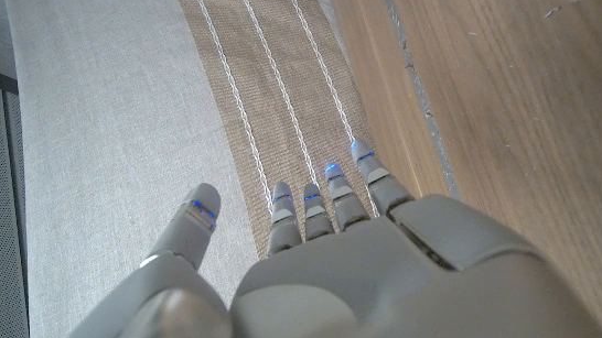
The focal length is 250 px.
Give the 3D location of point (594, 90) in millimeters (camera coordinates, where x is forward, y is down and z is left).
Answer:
(113, -34, -141)

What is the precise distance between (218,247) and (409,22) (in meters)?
0.485

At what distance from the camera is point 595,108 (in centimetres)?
11.4

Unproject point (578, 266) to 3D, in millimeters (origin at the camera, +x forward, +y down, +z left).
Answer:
(142, 55, -168)

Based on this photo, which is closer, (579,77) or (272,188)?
(579,77)

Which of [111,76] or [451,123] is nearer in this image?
[451,123]

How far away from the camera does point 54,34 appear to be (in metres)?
0.666

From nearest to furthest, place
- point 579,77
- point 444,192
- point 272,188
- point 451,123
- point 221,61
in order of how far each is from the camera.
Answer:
point 579,77
point 451,123
point 444,192
point 272,188
point 221,61

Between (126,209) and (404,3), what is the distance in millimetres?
623

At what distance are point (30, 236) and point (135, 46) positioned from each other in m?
0.456

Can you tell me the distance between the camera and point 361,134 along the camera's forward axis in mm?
540

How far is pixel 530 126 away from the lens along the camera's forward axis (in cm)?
15.0

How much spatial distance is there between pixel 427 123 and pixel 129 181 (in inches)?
23.89

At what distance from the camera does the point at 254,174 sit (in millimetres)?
544

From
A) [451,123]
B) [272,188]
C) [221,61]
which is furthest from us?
[221,61]

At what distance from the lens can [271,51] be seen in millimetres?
598

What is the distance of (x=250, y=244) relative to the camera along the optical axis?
1.689 feet

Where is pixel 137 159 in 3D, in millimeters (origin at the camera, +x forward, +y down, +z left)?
(578, -20, 370)

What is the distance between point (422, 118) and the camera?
0.946 feet

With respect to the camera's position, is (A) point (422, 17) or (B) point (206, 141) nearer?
(A) point (422, 17)

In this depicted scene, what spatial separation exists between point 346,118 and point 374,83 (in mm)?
128

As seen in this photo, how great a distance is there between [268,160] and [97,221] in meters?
0.393

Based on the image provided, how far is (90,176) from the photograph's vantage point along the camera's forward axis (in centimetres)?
58.0
